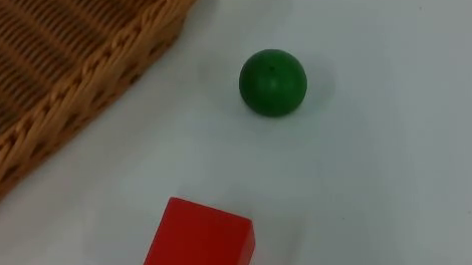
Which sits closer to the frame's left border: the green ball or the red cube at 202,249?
the red cube
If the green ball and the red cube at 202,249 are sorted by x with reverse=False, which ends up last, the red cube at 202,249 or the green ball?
the green ball
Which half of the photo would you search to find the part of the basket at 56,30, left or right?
left
